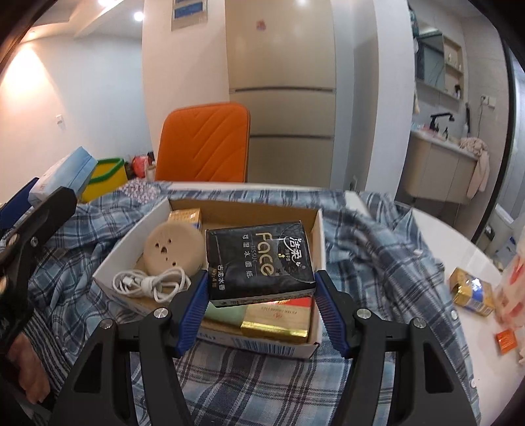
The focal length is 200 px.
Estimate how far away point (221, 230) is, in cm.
12.8
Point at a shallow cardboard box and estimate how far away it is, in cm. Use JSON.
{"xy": [320, 229], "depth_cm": 22.8}
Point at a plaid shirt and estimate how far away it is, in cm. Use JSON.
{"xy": [377, 249], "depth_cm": 21.2}
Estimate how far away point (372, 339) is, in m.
0.057
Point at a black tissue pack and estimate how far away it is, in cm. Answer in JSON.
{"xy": [259, 262], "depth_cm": 11.7}
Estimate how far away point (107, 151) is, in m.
2.079
